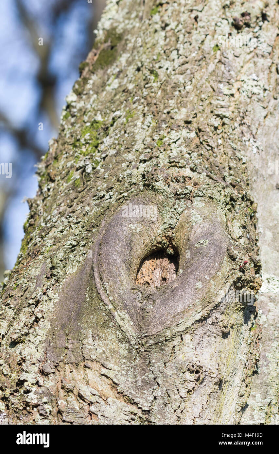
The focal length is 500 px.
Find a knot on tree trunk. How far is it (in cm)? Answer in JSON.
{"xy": [160, 262], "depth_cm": 71.2}
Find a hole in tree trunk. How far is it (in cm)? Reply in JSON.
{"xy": [157, 269], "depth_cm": 71.0}
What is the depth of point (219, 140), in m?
0.756
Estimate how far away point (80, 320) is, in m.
0.635
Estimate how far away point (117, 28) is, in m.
0.939
